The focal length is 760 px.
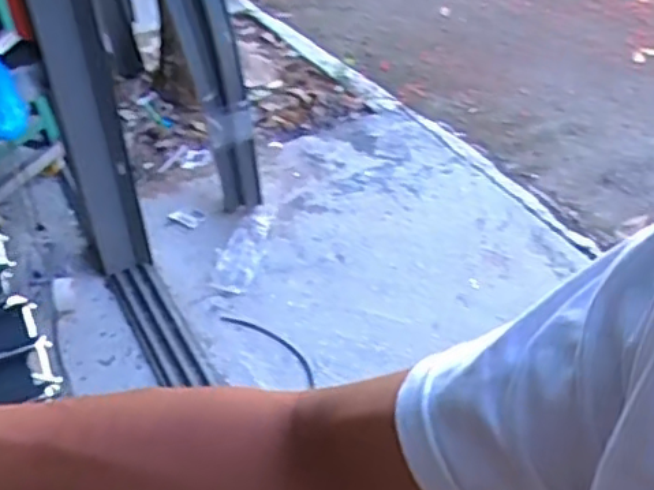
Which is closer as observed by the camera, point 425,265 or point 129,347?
point 129,347

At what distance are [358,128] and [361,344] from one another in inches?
33.05

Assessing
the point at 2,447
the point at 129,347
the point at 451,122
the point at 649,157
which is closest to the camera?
the point at 2,447

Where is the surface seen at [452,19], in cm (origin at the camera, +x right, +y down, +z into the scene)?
(47.1, -84.4, 280.0)

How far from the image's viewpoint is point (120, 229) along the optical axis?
2028 mm

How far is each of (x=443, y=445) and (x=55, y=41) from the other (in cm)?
162.0

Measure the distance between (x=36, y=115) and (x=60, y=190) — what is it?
0.230 metres

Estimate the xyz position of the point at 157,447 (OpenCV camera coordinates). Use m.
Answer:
(-0.076, 0.091, 0.348)

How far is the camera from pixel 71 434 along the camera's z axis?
0.348 metres

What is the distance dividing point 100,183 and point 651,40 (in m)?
1.859

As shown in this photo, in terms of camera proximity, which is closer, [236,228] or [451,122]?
[236,228]

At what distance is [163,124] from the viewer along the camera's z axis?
252.9cm

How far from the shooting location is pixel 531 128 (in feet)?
7.856

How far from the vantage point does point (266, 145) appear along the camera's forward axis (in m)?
2.412

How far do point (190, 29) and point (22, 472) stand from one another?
1.786m

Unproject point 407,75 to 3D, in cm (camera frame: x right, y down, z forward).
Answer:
(28.8, -60.5, 268.1)

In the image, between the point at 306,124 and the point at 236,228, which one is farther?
the point at 306,124

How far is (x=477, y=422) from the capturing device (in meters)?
0.277

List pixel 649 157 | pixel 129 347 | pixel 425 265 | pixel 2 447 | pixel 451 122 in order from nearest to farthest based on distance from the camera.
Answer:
pixel 2 447, pixel 129 347, pixel 425 265, pixel 649 157, pixel 451 122

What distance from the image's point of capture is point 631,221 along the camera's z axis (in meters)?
2.201

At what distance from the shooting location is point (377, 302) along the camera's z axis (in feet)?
6.613

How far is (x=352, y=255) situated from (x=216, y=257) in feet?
1.252

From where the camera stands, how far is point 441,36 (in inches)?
110.17
